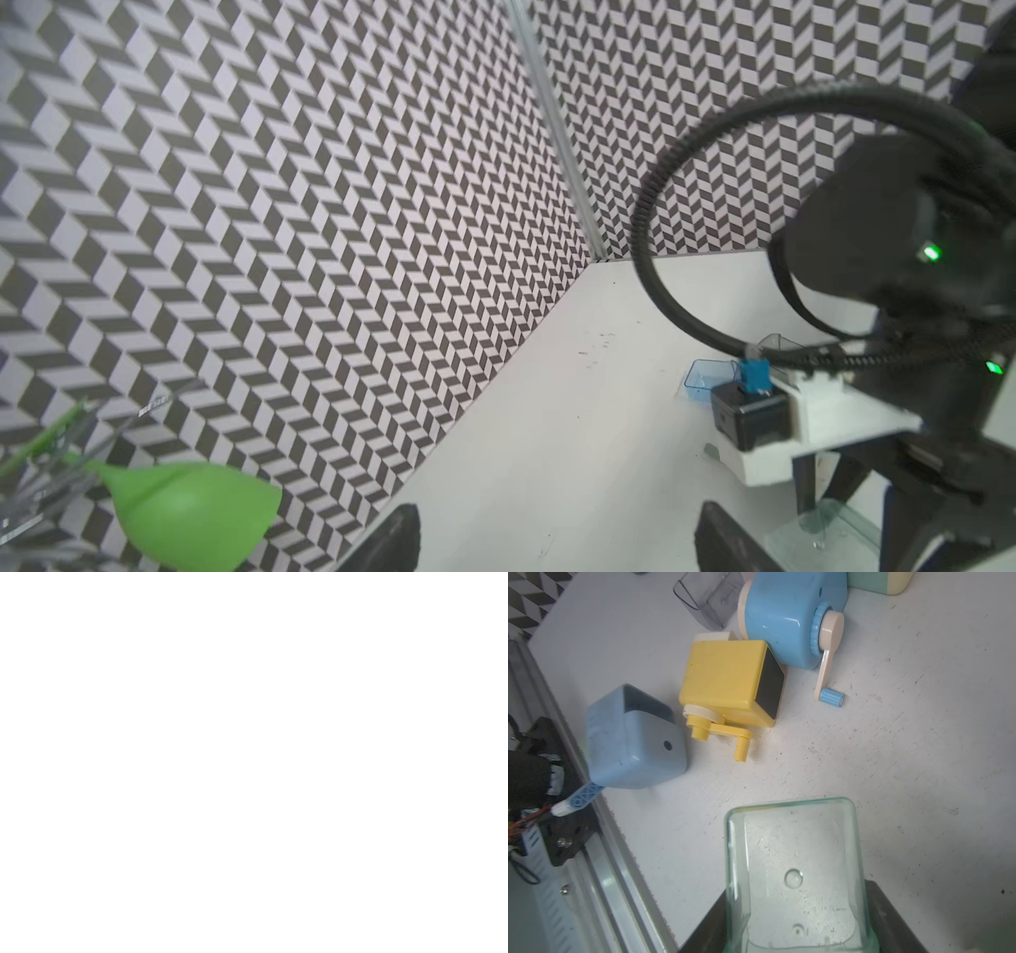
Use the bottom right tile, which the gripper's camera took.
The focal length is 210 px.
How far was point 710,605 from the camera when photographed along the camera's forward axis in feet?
0.79

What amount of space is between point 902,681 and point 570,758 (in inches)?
15.17

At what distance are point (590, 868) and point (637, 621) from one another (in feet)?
0.97

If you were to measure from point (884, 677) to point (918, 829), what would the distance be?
11.6 cm

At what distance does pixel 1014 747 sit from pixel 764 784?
0.18 metres

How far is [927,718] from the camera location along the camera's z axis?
153 mm

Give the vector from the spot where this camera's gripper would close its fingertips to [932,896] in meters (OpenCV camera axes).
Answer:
(0.101, 0.032, 0.040)

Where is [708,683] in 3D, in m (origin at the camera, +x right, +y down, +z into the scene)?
(-0.042, -0.059, 0.179)

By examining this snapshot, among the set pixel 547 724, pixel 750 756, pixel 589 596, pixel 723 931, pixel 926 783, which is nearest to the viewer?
pixel 723 931

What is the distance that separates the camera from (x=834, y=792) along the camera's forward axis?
0.552 ft

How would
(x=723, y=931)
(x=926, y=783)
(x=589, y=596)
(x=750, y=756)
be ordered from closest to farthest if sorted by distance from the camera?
(x=723, y=931) → (x=926, y=783) → (x=750, y=756) → (x=589, y=596)

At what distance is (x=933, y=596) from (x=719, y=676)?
19.1 cm

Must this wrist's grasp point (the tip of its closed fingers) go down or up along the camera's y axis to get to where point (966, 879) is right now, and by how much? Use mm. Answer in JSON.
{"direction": "down", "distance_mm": 19}

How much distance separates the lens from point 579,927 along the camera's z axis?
242 mm

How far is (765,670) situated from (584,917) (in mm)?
302

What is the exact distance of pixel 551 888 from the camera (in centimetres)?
26.8

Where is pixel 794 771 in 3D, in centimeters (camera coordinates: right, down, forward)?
(2.9, 0.8, 18.4)

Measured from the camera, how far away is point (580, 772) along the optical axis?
0.943 feet

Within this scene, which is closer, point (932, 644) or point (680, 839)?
point (932, 644)

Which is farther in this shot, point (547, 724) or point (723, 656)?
point (547, 724)

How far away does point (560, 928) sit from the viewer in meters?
0.25

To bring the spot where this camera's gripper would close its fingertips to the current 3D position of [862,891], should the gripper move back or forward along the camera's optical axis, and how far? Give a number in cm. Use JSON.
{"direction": "back", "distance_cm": 2.5}

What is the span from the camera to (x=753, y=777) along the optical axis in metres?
0.20

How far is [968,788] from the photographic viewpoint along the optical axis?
13.6 cm

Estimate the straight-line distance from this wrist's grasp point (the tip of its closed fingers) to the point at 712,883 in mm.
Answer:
127

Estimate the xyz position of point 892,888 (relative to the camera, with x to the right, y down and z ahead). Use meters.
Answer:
(0.093, 0.084, 0.141)

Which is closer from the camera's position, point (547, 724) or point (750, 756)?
point (750, 756)
